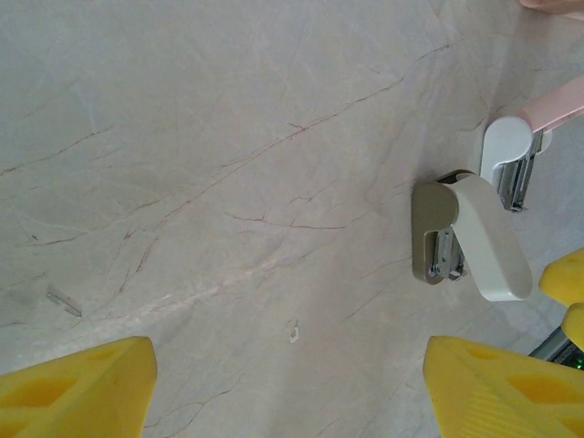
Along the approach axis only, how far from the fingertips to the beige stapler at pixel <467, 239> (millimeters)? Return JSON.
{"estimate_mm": 81}

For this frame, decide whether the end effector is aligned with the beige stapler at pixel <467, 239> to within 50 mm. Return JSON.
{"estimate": false}

